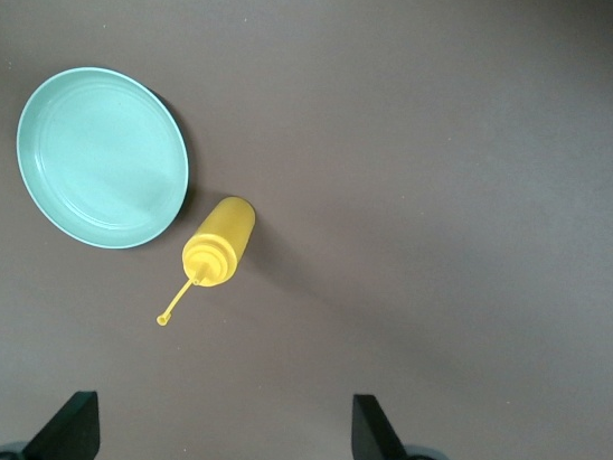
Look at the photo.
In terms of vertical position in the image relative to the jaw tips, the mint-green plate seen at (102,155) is further up.
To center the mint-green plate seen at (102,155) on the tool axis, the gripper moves 16.3 cm left and 12.5 cm up.
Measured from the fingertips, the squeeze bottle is 20.8 cm away.
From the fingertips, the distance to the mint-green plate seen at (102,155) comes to 40.3 cm.
